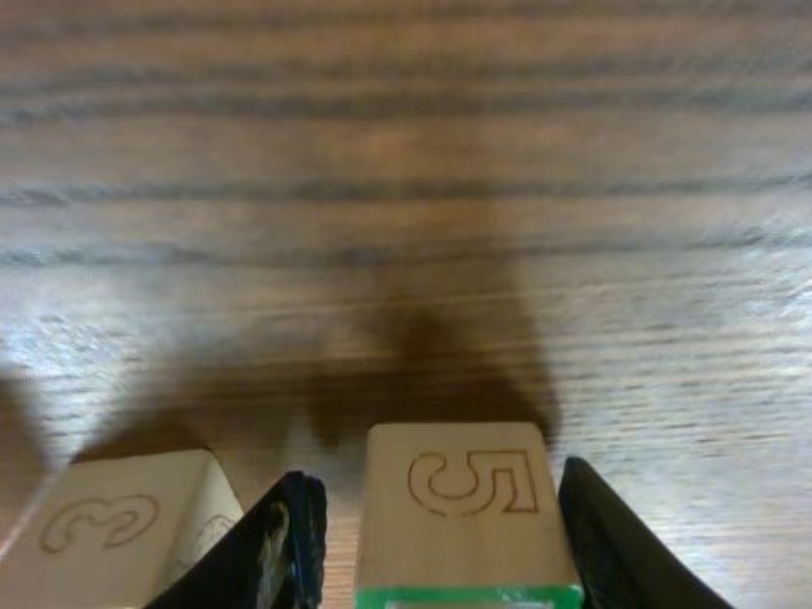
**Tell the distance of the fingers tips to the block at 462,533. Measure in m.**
0.019

